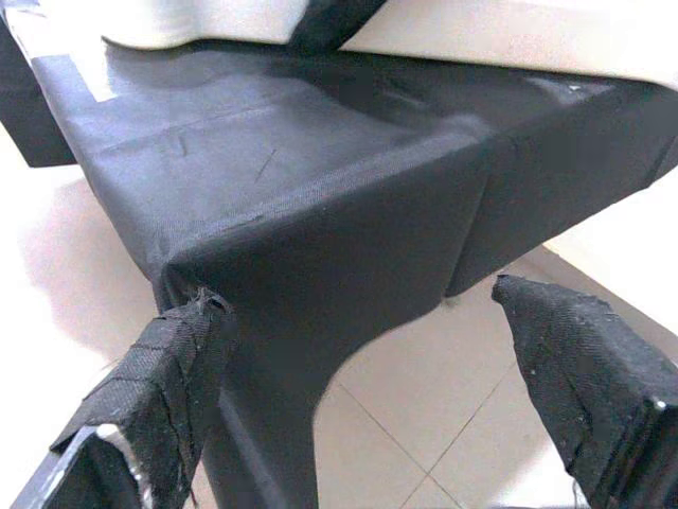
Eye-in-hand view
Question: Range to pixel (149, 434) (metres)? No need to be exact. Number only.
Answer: 0.06

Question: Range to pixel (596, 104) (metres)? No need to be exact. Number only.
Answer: 0.29

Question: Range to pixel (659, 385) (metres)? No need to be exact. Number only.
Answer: 0.06

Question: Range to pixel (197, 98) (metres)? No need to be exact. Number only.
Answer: 0.25

